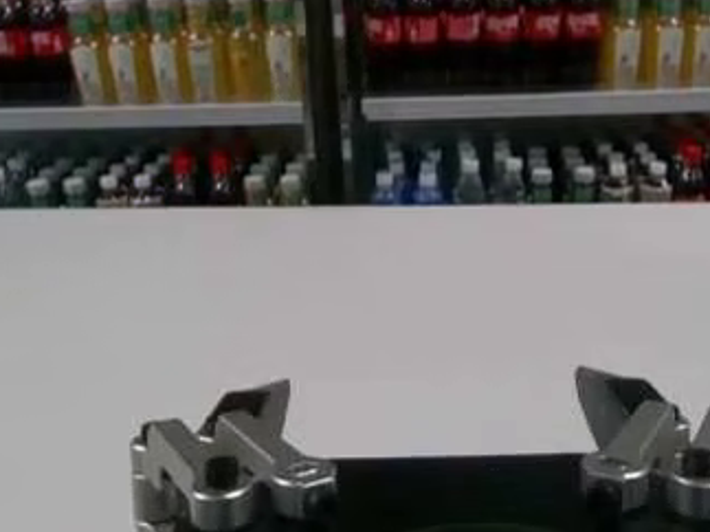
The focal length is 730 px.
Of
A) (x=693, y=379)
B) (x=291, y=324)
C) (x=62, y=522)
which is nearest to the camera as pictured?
(x=62, y=522)

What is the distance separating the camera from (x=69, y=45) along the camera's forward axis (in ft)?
4.52

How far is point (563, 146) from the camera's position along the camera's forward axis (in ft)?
4.98

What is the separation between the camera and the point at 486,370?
42.5cm

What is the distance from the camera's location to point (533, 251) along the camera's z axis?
555 millimetres

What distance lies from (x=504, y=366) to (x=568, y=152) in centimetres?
111.8

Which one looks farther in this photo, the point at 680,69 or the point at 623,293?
the point at 680,69

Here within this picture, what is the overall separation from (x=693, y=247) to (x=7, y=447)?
1.569 ft

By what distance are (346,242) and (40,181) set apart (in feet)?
3.61

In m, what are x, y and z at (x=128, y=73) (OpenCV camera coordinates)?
(-0.416, -0.357, 1.375)

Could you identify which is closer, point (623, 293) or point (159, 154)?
point (623, 293)

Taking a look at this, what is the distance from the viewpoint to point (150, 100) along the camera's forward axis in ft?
4.58

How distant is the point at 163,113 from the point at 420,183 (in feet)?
1.62

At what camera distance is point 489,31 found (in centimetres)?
127.7

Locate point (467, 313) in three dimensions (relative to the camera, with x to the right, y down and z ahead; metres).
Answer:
(0.075, 0.031, 0.482)

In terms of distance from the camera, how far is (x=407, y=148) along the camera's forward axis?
5.081 ft

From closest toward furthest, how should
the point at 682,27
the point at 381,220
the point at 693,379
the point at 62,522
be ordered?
the point at 62,522
the point at 693,379
the point at 381,220
the point at 682,27

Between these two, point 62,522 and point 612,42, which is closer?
point 62,522

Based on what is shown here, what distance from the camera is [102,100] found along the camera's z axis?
1.40m

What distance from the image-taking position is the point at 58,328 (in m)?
0.50

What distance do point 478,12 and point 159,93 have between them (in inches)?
24.08

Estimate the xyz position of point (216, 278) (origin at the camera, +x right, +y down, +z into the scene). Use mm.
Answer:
(-101, 8, 552)

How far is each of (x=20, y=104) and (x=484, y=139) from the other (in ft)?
3.00
